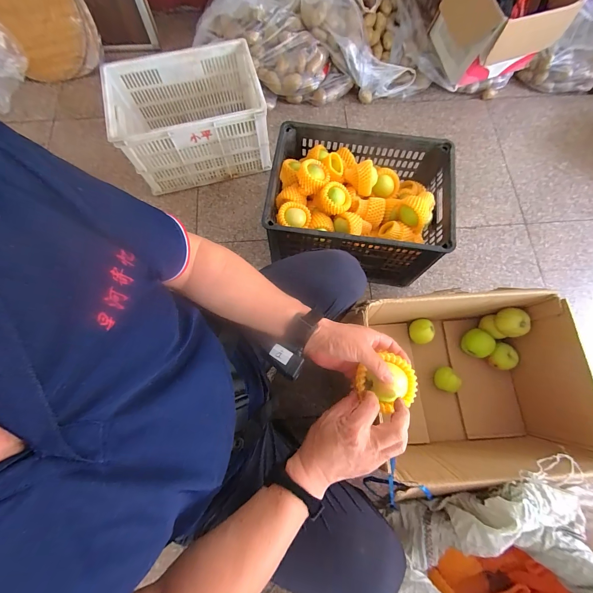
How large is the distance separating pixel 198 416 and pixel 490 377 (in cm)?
72.5

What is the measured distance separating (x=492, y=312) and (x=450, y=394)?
0.22 meters

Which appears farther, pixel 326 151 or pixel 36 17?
pixel 36 17

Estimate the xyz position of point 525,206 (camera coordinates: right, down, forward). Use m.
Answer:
(0.887, -0.349, 1.092)

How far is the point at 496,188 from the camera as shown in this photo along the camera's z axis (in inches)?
43.82

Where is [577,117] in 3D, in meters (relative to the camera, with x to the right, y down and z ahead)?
(1.205, -0.766, 1.209)

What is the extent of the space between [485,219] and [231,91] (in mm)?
1108

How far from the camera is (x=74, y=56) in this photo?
1224 mm

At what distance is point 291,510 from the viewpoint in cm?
34.0

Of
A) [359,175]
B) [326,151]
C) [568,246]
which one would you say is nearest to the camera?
[359,175]

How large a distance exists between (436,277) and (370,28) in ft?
3.40

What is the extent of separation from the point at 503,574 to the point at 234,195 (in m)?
1.30

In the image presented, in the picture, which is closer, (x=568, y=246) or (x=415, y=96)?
(x=568, y=246)

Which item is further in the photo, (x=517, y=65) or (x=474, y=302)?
(x=517, y=65)

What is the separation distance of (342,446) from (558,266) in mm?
1172

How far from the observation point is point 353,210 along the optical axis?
2.616ft

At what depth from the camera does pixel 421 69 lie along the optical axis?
1.18 meters

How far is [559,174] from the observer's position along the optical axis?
44.88 inches

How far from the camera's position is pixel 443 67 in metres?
1.16

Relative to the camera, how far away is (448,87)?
1.19 m

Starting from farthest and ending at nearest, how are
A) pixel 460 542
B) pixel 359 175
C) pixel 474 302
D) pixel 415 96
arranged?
pixel 415 96 → pixel 359 175 → pixel 474 302 → pixel 460 542

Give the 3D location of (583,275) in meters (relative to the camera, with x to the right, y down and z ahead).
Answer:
(1.043, -0.075, 1.025)

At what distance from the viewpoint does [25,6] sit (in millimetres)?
1098
